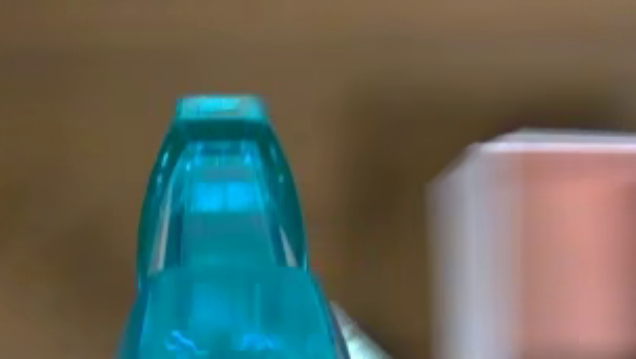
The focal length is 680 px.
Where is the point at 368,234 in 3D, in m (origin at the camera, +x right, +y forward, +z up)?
(0.034, 0.475, -0.038)

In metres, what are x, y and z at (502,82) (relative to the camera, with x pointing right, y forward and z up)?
(0.130, 0.513, 0.067)

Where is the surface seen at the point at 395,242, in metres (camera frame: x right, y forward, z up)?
(0.052, 0.476, -0.044)

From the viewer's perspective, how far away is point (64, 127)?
473 mm

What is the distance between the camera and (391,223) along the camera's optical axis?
0.479m

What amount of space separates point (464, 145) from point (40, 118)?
300mm

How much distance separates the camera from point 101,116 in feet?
1.566

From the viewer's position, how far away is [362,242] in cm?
47.3

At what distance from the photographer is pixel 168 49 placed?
0.495 m

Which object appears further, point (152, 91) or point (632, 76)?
point (632, 76)

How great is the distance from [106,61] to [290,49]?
133 millimetres

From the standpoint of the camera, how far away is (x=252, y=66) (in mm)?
498

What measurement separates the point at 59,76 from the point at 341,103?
20.1cm

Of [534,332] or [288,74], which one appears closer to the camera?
[534,332]

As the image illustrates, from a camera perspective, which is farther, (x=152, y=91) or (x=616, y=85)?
(x=616, y=85)

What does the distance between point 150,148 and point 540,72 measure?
0.284 metres

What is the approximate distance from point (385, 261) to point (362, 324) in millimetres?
46

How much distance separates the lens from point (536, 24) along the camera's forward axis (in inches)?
20.76

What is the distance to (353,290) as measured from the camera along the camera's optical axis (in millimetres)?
464

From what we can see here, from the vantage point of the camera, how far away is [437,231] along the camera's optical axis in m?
0.481

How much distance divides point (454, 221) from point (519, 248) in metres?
0.049
